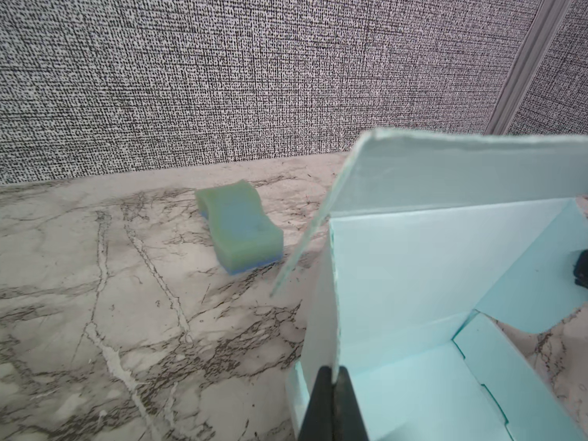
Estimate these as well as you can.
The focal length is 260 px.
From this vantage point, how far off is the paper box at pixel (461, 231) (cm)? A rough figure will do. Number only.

12

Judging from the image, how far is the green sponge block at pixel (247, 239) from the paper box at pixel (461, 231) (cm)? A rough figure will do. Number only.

19

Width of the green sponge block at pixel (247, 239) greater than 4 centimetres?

Yes

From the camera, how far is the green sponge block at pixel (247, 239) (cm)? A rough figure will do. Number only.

25

